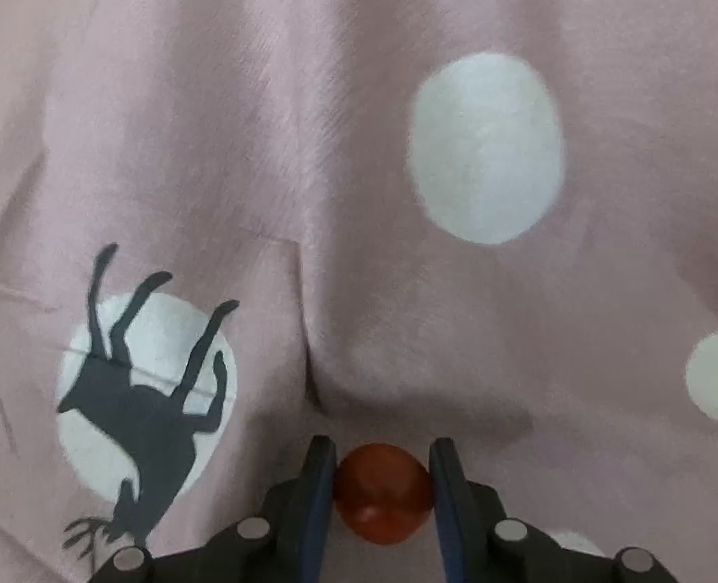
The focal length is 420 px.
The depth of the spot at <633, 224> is 15.7 cm.
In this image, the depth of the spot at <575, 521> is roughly 13.3 cm.
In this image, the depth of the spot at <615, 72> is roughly 12.4 cm.
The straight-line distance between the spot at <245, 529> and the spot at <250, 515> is 2.1 cm.
